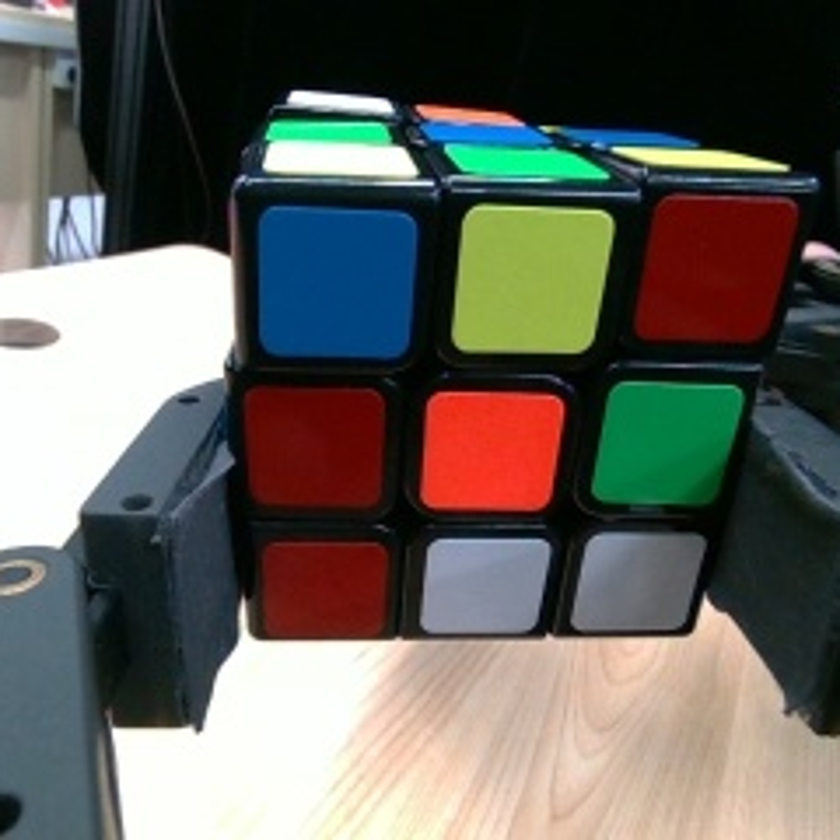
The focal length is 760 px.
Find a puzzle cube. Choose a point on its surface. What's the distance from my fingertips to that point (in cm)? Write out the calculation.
Where the fingertips would meet: at (455, 470), depth: about 11.4 cm
Puzzle cube: at (498, 369), depth: about 8.2 cm
Forward = object depth - fingertip depth = 8.2 - 11.4 = -3.2 cm
Right of the fingertips: about 0.2 cm
Down from the fingertips: about -1.3 cm
Distance = sqrt(forward^2 + right^2 + down^2) = sqrt((-3.2)^2 + 0.2^2 + (-1.3)^2) = 3.5 cm
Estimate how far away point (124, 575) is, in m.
0.072
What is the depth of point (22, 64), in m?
1.643
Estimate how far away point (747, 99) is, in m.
0.961
